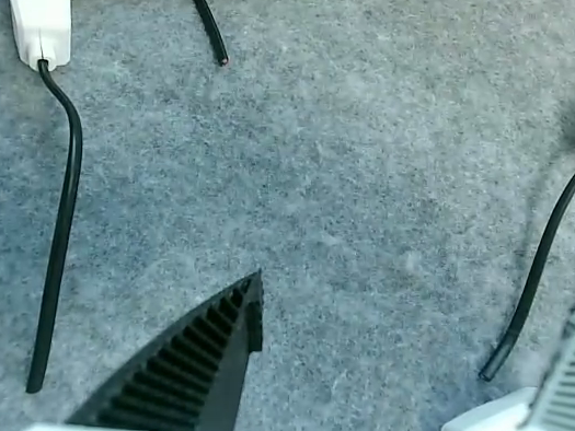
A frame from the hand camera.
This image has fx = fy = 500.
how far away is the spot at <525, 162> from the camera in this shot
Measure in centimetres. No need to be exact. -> 26 centimetres or so.
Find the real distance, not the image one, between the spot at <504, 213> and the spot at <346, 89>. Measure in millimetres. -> My estimate is 107 millimetres.
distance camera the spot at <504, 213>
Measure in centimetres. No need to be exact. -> Estimated at 25 centimetres.
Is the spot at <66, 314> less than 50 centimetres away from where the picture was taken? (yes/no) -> Yes
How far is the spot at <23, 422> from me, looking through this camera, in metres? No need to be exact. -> Its depth is about 0.22 metres.
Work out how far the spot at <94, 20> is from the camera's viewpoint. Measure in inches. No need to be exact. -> Somewhere near 12 inches.
